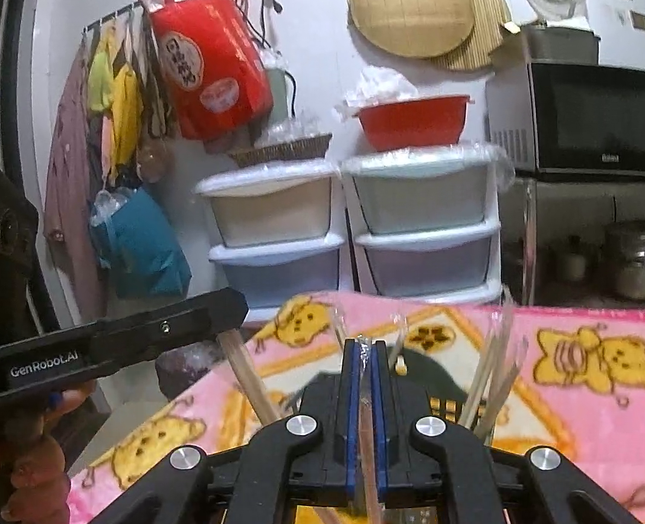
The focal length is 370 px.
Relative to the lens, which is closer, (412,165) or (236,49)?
(412,165)

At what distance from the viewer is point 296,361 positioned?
607 mm

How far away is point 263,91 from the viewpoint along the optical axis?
0.94m

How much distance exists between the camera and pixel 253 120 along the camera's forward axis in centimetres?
102.3

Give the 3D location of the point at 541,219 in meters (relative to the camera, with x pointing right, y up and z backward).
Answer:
(0.724, 0.143, -1.075)

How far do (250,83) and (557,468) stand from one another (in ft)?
3.34

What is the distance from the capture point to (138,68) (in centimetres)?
104.6

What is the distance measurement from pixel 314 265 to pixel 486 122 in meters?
0.69

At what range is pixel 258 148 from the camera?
0.85m

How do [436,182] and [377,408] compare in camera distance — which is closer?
[377,408]

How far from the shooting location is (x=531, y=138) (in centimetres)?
71.4

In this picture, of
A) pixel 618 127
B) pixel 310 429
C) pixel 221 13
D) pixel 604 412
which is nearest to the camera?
pixel 310 429

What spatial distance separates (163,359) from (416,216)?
90.3 cm

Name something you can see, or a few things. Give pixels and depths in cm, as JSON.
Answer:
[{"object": "red bag", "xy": [210, 68], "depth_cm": 83.4}, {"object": "pink blanket", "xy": [638, 437], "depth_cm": 27.0}]

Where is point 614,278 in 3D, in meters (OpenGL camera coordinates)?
(0.837, -0.050, -0.827)

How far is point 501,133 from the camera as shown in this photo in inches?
35.18

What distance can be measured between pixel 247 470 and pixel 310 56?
3.855ft

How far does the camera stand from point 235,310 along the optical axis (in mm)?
163
